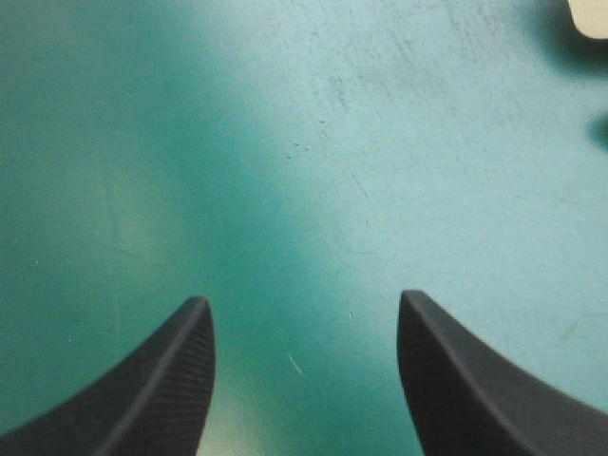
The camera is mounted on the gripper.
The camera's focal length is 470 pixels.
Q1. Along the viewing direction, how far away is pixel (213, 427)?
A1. Pixel (213, 427) sits about 13.3 in away.

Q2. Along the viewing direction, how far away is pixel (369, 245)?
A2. Pixel (369, 245) sits about 14.1 in away.

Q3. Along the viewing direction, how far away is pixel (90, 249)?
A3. Pixel (90, 249) sits about 16.0 in away.

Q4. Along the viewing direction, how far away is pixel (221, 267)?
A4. Pixel (221, 267) sits about 14.8 in away.

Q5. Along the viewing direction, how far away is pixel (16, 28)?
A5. Pixel (16, 28) sits about 20.5 in away.

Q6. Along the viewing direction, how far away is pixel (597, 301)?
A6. Pixel (597, 301) sits about 12.4 in away.

